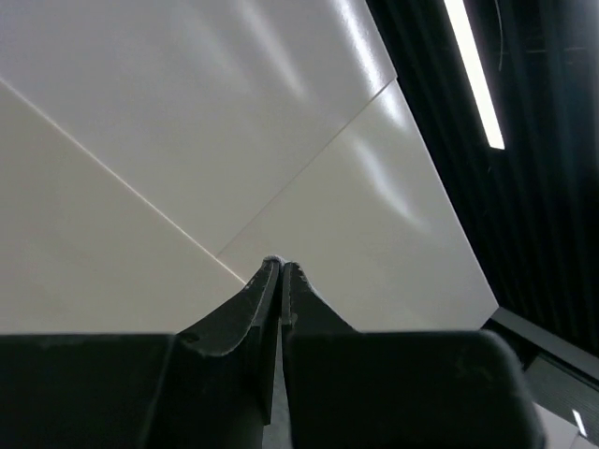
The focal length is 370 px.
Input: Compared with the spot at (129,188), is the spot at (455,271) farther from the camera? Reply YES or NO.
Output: YES
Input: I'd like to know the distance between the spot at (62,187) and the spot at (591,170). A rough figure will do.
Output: 1.20 m
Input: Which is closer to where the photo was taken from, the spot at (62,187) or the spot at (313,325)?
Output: The spot at (313,325)
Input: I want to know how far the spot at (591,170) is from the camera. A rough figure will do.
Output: 0.92 m
